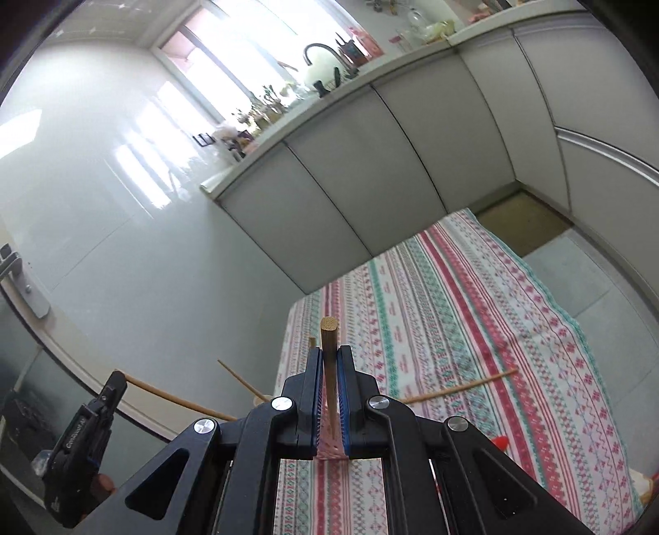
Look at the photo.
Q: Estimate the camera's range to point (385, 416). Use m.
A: The camera is 0.074 m from point (385, 416).
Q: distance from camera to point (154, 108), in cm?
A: 80.1 cm, roughly.
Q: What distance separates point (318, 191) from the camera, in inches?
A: I'd say 38.7 in.
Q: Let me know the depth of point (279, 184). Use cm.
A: Looks like 96.6 cm.
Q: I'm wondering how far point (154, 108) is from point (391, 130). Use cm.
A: approx 117.1 cm
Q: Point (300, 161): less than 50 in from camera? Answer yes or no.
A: yes
